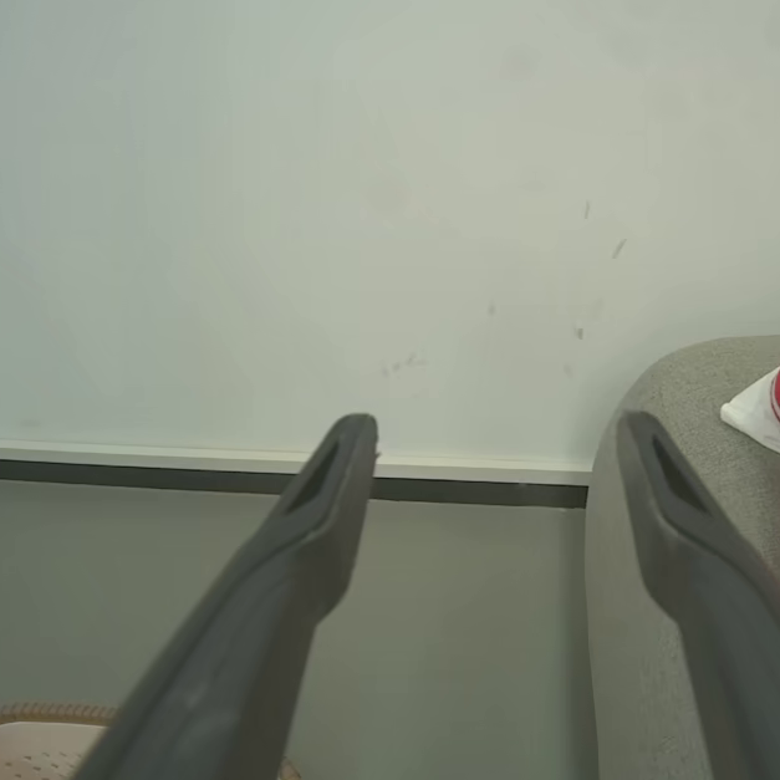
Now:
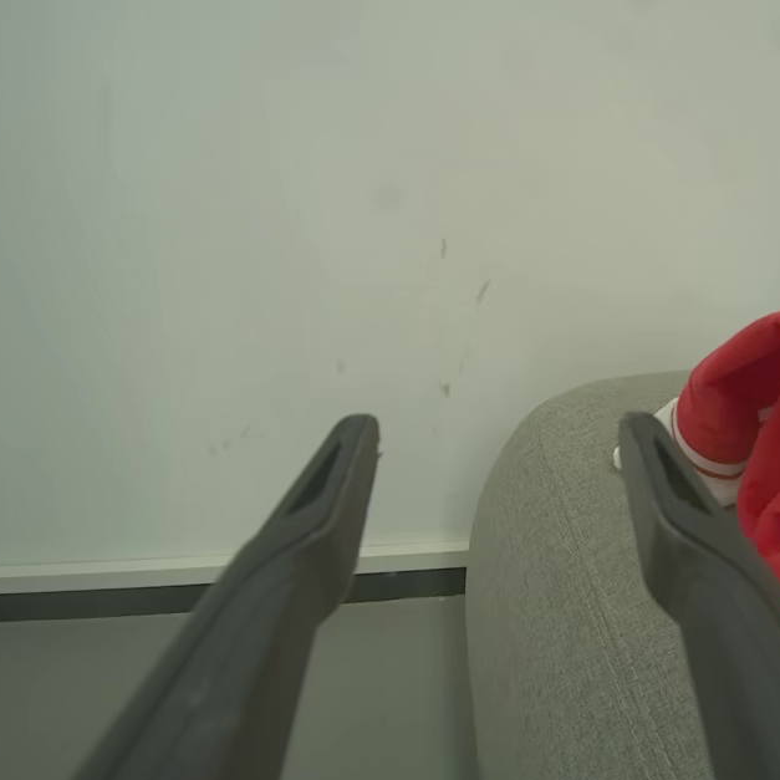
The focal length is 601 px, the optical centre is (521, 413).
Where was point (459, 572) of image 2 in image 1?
[582, 491]
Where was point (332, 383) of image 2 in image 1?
[485, 324]
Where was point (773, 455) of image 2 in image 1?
out of view
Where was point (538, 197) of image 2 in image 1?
[677, 165]
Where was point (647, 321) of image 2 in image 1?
[772, 280]
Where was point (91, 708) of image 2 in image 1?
hidden
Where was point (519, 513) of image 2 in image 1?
hidden
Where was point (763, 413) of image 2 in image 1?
out of view
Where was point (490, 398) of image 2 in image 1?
[619, 343]
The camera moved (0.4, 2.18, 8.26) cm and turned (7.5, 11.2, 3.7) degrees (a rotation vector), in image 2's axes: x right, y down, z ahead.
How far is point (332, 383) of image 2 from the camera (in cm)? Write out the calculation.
Match in image 1: (485, 324)
Lens distortion: small
Without the rotation = (485, 324) rotated by (-7.5, -11.2, -3.7) degrees = (362, 408)
Shift in x = 362 - 332 = 30 px
Pixels from centre = 362 - 521 = -159 px
Depth = (focal length · move right - pixels from centre · move ahead) / shift = (601 · 0.4 - (-159) · 8.26) / 30 = (240.4 - (-1313.34)) / 30 = 1553.74 / 30 = 51.8 cm
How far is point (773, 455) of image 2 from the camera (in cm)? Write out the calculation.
Match in image 1: out of view, so can't triangulate
Depth by eye ≈ 20.6 cm
